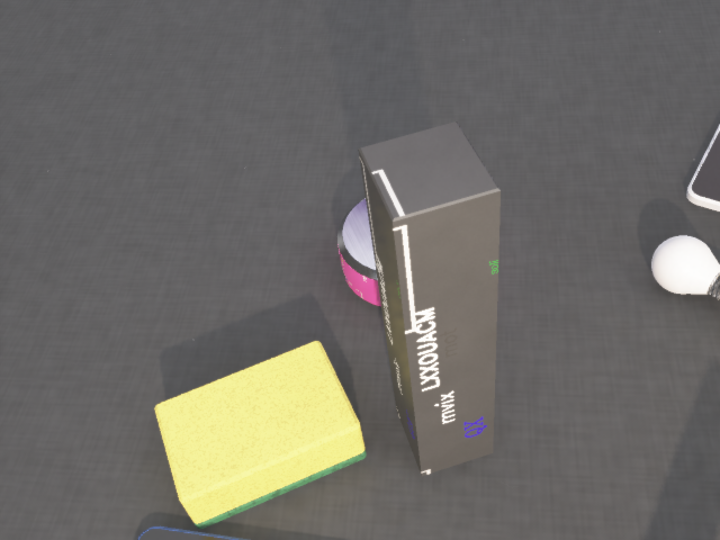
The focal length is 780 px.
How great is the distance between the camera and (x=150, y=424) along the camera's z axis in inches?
18.29

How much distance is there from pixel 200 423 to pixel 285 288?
13.1 centimetres

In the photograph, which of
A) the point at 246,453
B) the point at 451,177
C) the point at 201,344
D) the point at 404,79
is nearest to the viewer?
the point at 451,177

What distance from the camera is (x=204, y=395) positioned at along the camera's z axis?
17.00 inches

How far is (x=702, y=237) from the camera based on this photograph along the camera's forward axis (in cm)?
51.3

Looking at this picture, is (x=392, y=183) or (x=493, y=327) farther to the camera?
(x=493, y=327)

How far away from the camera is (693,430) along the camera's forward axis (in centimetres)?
42.3

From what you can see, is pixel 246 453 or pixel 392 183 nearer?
pixel 392 183

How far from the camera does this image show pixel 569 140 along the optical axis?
0.592 m

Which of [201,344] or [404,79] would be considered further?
[404,79]

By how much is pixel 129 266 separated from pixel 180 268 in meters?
0.038

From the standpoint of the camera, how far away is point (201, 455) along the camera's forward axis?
407 mm

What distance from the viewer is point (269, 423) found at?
0.415 meters

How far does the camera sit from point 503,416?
17.39 inches

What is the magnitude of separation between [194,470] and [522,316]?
218 mm

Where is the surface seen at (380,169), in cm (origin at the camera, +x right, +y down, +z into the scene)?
(0.8, -3.8, 29.6)

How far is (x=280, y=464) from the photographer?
40.3cm

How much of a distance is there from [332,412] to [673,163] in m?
0.320

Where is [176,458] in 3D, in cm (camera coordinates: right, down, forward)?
(-9.6, 9.8, 40.8)

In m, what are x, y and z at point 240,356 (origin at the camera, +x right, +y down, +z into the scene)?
(-0.075, 0.054, 0.491)

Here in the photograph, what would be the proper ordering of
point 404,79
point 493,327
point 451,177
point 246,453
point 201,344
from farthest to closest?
1. point 404,79
2. point 201,344
3. point 246,453
4. point 493,327
5. point 451,177

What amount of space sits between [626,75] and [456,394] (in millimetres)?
382

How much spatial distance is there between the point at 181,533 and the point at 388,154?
0.235m
